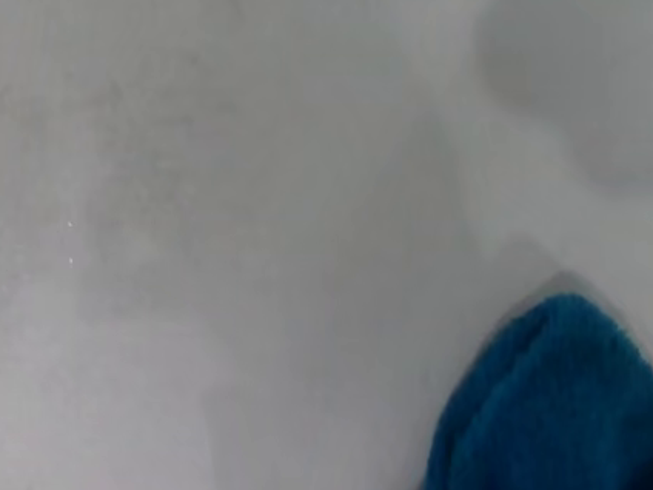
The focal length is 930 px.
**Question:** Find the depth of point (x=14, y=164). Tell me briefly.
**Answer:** 0.191 m.

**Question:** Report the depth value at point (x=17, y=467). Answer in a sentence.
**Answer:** It's roughly 0.196 m from the lens.

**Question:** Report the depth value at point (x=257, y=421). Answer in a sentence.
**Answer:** The camera is 0.200 m from point (x=257, y=421).

